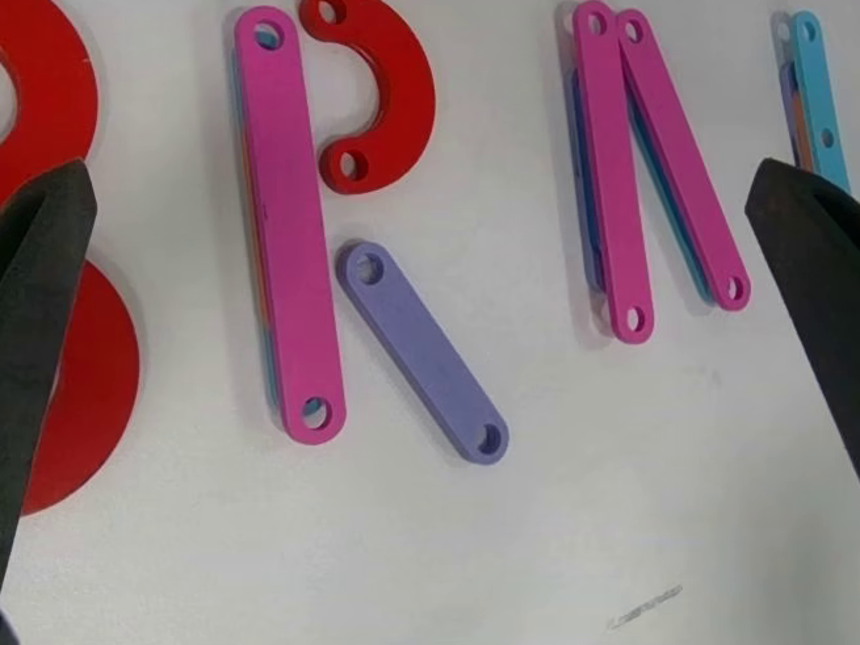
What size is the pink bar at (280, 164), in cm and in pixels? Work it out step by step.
Actual size ≈ 13.1 cm
Endpoints: (261, 6), (315, 443)
Size in the image = √((315 - 261)² + (443 - 6)²) = 440 px
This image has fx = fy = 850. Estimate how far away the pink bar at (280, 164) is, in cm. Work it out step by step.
Distance = focal length × actual size / size in the image = 850 × 13.1 / 440 = 25.3 cm
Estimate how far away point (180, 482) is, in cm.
23.7
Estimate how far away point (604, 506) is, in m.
0.312
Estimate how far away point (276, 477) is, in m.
0.251
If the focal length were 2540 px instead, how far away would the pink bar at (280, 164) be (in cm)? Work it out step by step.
Distance = focal length × actual size / size in the image = 2540 × 13.1 / 440 = 75.6 cm
